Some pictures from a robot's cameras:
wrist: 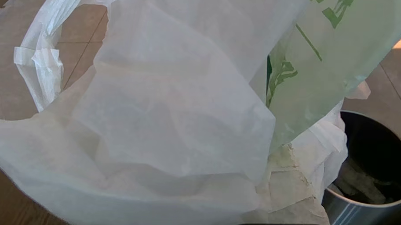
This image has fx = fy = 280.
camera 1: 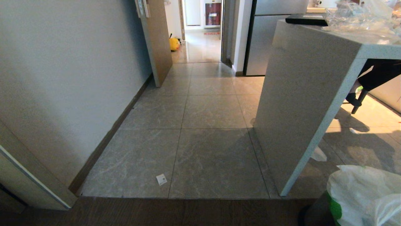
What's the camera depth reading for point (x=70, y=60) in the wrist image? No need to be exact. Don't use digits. one hundred nineteen centimetres
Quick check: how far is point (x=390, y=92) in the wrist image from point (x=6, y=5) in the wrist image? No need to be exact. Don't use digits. one hundred ninety-one centimetres
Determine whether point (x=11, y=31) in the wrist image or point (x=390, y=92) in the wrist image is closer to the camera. point (x=390, y=92) in the wrist image
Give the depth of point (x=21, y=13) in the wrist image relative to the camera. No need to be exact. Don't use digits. one hundred forty-nine centimetres
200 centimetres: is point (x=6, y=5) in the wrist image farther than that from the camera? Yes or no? no
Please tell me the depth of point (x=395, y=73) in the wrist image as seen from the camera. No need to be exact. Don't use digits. one hundred six centimetres
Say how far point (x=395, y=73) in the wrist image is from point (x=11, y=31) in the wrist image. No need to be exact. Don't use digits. one hundred seventy-one centimetres
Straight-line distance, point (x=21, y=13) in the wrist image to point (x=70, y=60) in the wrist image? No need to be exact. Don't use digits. fifty-eight centimetres
